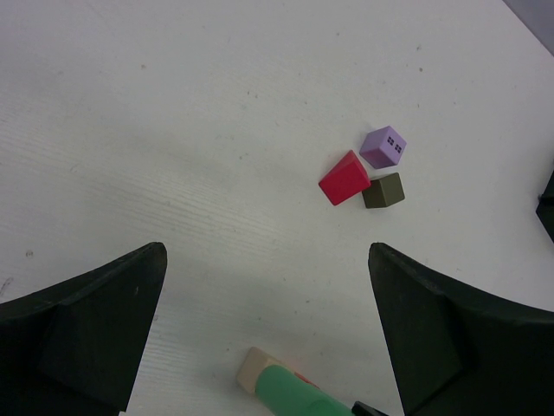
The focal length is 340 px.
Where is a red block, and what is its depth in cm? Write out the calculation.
Location: (347, 179)
Edge pixels: (324, 192), (362, 166)
Size in pixels = sqrt((362 - 324)^2 + (192 - 166)^2) = 46 px
True size ≈ 4.3 cm
Distance = focal length * true size / size in pixels = 340 * 4.3 / 46 = 31.8 cm
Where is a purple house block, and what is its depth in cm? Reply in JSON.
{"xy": [383, 146], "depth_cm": 33.0}
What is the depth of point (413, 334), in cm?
10.0
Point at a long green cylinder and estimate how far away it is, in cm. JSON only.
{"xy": [286, 394], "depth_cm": 22.1}
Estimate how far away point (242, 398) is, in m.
0.274
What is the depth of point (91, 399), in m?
0.094
